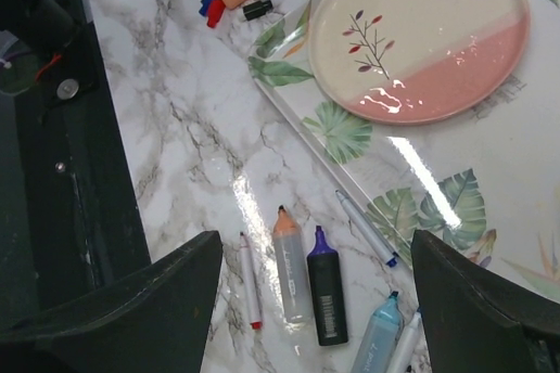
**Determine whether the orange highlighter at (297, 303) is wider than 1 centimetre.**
yes

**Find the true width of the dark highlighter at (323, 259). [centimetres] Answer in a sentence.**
From the image, the width of the dark highlighter at (323, 259) is estimated at 2.6 centimetres.

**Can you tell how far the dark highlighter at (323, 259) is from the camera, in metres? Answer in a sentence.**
Looking through the camera, the dark highlighter at (323, 259) is about 0.355 metres away.

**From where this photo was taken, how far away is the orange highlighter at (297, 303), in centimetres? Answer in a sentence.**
The z-distance from the camera to the orange highlighter at (297, 303) is 35.1 centimetres.

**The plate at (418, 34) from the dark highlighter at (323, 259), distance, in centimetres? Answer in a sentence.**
The distance from the plate at (418, 34) to the dark highlighter at (323, 259) is 23.4 centimetres.

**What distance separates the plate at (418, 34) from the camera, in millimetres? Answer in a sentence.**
The depth of the plate at (418, 34) is 411 millimetres.

